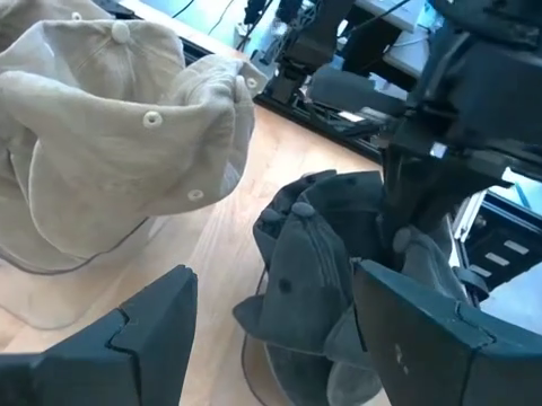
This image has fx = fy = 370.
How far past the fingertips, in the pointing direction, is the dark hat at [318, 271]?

4.6 inches

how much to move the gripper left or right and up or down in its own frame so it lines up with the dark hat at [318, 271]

1.7 inches to the right, 2.6 inches down

